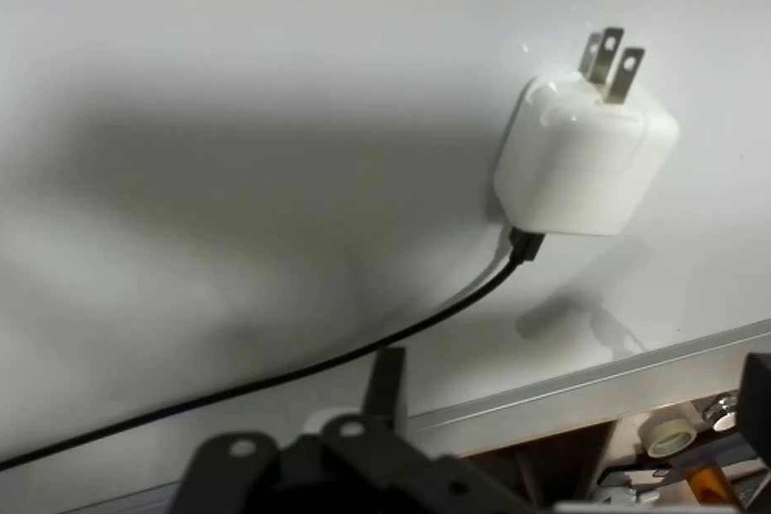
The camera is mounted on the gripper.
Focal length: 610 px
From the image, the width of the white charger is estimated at 2 in.
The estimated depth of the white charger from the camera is 7 in.
